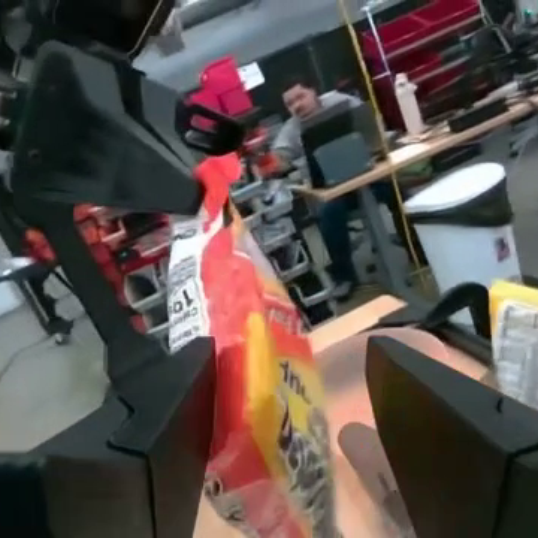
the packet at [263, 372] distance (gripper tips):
0.9 centimeters
